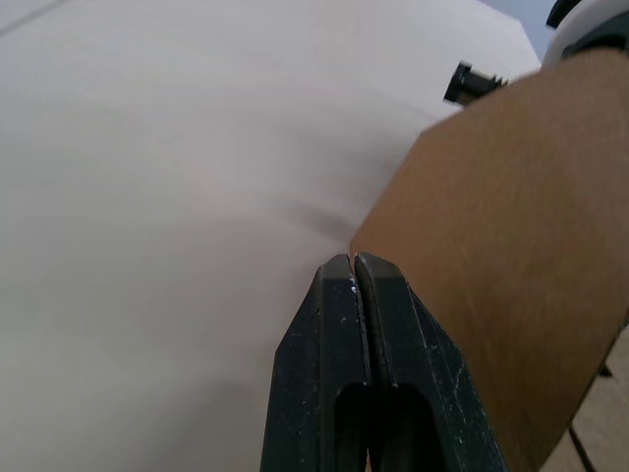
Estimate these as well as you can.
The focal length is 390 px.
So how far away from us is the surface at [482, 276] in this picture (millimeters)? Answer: 89 mm.
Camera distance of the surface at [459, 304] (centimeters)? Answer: 8.9 cm.
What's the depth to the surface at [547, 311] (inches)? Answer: 2.9 in.
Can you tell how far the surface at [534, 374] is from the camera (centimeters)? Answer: 7.1 cm.
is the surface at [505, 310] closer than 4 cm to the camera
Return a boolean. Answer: False
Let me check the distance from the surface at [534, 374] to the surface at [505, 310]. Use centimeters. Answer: 1.4 cm.
